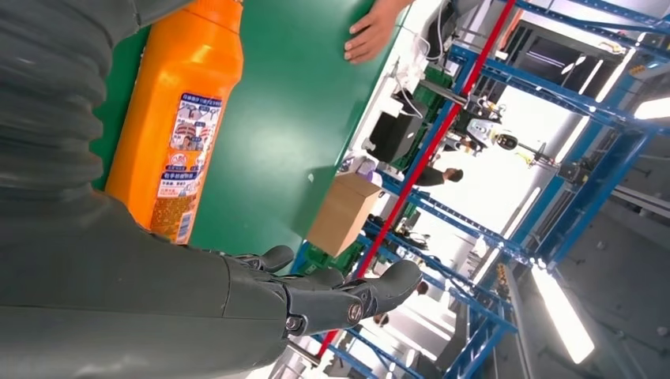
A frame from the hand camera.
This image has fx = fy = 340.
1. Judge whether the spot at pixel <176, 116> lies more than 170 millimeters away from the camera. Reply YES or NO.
YES
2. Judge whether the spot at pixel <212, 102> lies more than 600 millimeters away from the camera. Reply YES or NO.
NO
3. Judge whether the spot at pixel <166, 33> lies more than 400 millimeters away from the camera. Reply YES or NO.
NO
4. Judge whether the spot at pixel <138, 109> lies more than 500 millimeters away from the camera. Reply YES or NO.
NO
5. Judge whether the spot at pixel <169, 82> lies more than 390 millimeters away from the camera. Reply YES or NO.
NO
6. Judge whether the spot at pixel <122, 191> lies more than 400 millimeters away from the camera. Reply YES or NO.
NO
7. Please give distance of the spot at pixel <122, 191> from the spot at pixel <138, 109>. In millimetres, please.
It's about 74 millimeters.
